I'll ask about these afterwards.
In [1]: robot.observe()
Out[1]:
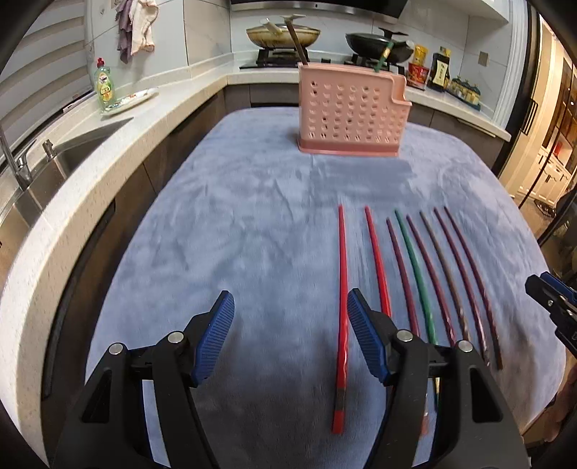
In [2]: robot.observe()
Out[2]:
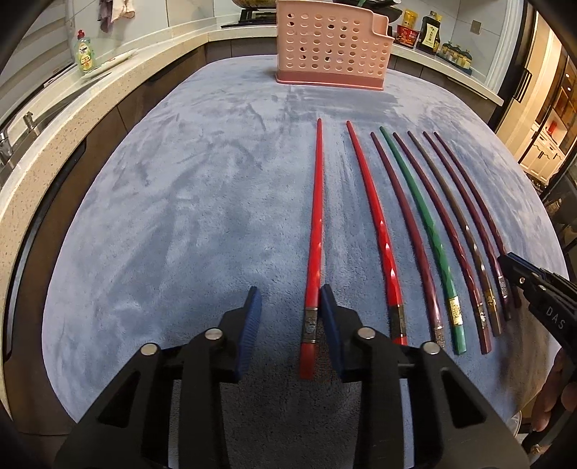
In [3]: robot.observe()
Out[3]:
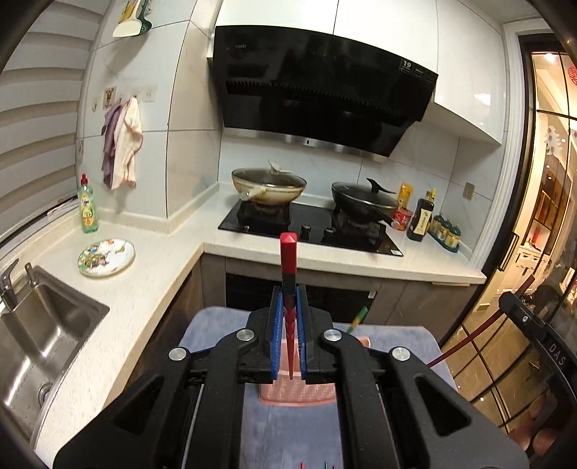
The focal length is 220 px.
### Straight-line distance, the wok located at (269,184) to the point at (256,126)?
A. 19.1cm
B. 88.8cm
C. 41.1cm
C

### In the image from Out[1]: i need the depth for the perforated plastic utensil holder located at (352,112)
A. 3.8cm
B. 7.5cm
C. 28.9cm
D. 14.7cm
C

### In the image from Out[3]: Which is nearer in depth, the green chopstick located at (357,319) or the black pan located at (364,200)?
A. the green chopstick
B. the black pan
A

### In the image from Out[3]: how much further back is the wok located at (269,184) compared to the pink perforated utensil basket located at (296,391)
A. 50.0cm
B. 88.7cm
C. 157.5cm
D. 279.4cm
A

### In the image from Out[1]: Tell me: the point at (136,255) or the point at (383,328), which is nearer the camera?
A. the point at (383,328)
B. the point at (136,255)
A

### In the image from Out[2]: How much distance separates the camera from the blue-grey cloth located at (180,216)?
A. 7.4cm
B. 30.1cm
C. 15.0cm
C

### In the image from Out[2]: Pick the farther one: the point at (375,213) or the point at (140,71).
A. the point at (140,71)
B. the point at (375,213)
A

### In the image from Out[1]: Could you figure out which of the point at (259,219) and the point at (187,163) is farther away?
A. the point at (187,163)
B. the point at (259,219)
A

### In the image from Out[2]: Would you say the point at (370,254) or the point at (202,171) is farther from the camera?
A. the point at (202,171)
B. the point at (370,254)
A

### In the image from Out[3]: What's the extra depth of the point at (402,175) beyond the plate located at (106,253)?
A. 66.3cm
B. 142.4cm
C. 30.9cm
A

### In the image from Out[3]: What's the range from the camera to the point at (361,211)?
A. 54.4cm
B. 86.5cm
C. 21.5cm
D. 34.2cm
B

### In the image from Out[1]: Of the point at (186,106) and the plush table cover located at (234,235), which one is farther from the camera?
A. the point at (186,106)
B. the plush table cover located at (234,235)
A

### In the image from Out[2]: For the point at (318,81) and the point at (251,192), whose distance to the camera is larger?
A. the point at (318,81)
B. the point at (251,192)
A

